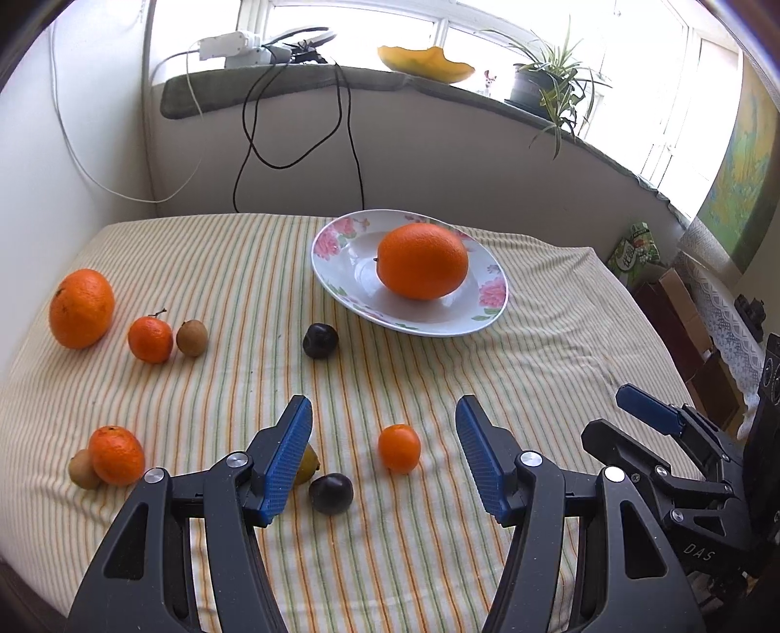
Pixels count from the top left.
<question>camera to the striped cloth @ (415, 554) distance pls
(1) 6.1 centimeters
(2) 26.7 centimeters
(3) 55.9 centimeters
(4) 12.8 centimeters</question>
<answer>4</answer>
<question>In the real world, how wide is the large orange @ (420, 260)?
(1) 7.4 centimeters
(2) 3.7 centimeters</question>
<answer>1</answer>
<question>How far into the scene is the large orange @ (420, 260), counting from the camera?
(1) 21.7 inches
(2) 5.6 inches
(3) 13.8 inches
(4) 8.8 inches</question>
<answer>4</answer>
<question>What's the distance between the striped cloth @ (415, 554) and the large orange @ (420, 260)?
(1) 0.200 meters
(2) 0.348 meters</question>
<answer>1</answer>
